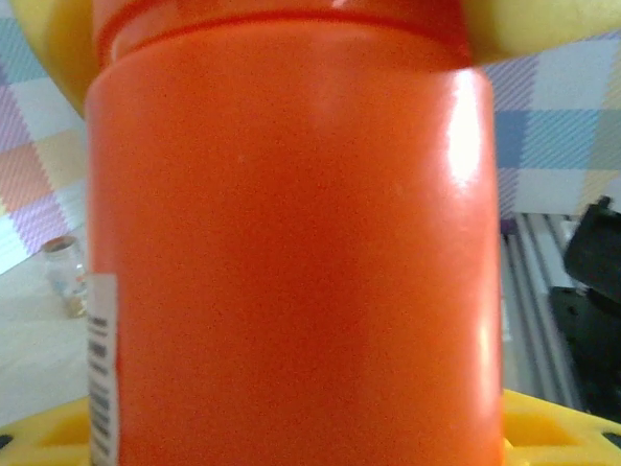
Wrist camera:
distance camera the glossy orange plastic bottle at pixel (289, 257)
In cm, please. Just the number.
4.4

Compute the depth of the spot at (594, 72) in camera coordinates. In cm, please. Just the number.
55.8

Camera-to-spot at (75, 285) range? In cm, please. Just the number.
48.5

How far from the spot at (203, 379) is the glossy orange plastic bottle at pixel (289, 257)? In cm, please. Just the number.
1.7

